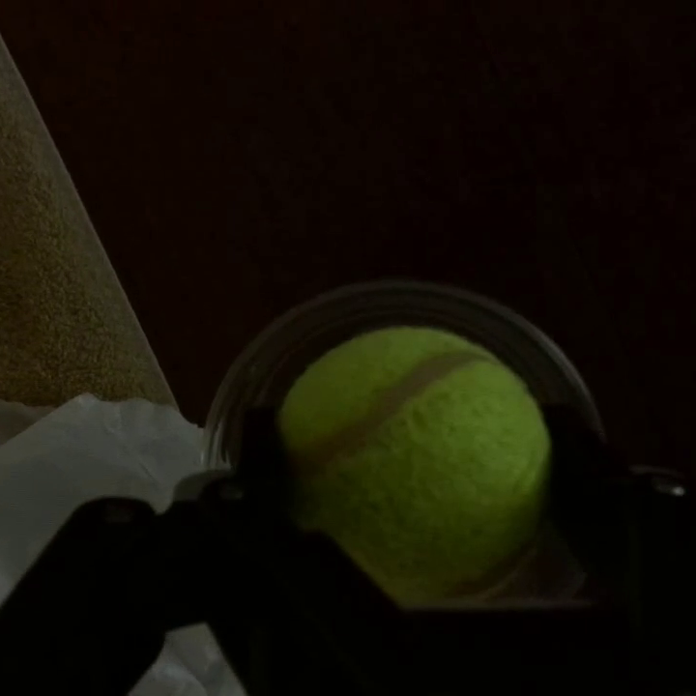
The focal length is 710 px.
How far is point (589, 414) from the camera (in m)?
0.170
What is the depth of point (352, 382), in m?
0.147
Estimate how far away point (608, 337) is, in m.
0.253
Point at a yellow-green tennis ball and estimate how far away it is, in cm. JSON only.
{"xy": [409, 417], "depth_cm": 13.7}
